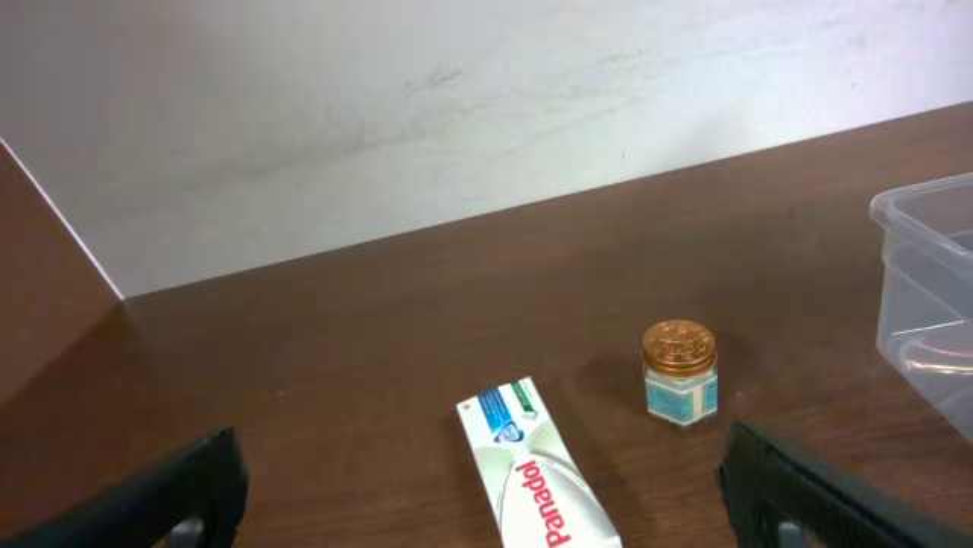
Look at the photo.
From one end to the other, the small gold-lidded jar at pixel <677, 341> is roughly 6.0 cm.
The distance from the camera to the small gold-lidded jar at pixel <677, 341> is 27.8 cm.
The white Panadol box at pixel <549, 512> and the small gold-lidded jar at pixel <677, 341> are 11.6 cm apart.
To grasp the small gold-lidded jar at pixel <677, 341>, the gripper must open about 3.9 cm.
